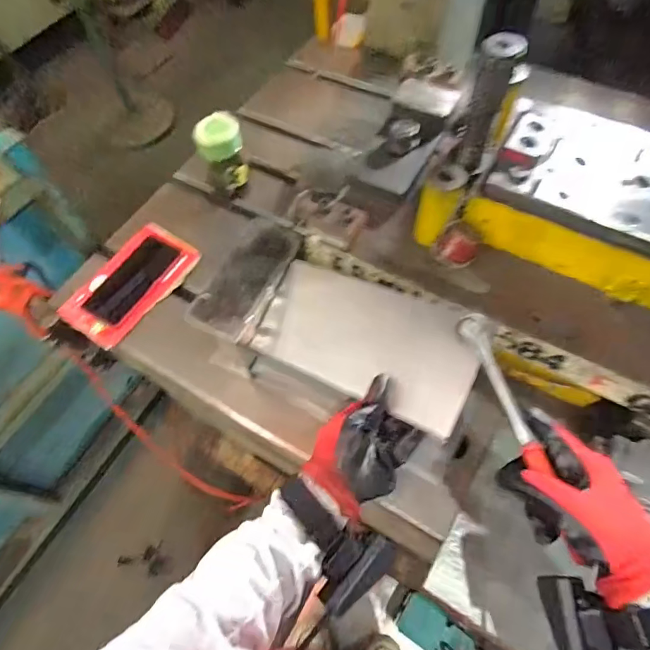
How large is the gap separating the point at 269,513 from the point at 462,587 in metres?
0.261

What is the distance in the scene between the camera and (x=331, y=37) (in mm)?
1157

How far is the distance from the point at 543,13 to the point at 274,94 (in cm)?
179.5

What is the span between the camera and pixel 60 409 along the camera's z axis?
3.983 ft

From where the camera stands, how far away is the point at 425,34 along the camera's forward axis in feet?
3.001

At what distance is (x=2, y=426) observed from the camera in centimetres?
104.9

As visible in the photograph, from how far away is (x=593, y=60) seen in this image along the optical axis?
6.237 ft

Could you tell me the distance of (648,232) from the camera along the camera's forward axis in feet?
1.451

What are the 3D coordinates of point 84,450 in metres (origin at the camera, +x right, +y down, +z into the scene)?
(-0.762, 0.397, 1.413)

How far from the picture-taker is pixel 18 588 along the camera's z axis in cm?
137.9

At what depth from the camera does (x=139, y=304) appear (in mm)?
673

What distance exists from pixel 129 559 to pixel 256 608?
1.521m

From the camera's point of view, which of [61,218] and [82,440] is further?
[82,440]

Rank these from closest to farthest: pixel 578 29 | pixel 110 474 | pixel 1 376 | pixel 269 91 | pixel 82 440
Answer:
pixel 269 91, pixel 1 376, pixel 82 440, pixel 110 474, pixel 578 29

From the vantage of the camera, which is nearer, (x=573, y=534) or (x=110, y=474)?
(x=573, y=534)

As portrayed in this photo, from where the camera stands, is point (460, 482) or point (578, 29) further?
point (578, 29)

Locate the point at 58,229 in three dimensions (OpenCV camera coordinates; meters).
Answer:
(-0.596, -0.213, 0.994)

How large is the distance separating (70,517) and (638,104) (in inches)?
85.46

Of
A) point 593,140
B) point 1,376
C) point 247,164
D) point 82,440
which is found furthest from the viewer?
point 82,440

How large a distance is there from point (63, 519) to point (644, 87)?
2547 millimetres

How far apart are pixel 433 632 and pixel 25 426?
1119 millimetres

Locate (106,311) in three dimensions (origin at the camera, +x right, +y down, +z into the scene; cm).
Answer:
(-34.4, -2.2, 70.1)

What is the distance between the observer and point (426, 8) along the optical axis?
0.881 m
